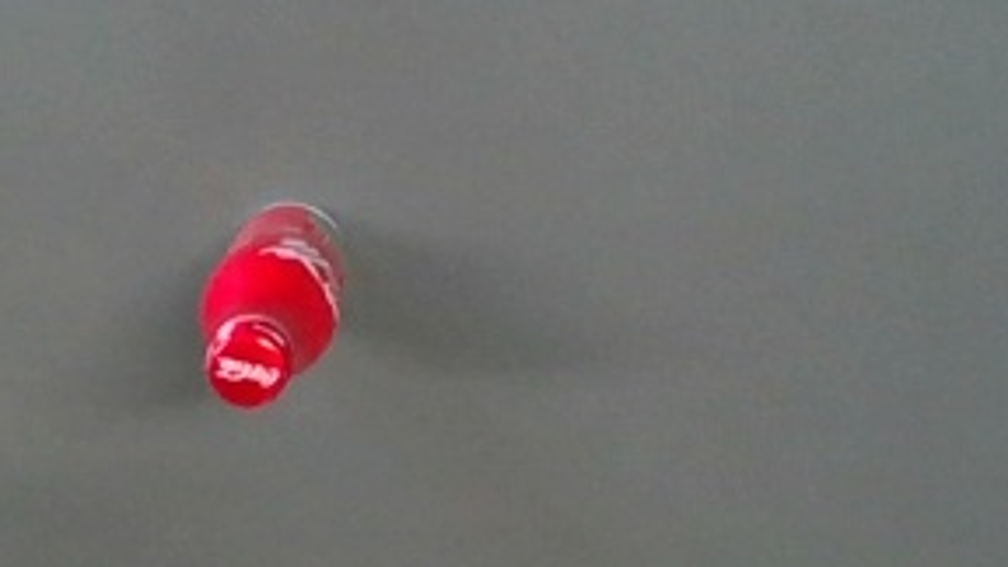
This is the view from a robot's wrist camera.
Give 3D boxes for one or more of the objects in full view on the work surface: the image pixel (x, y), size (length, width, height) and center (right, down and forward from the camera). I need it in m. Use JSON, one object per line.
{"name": "red bottle", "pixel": [271, 302], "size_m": [0.047, 0.043, 0.163], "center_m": [-0.090, 0.000, 0.537]}

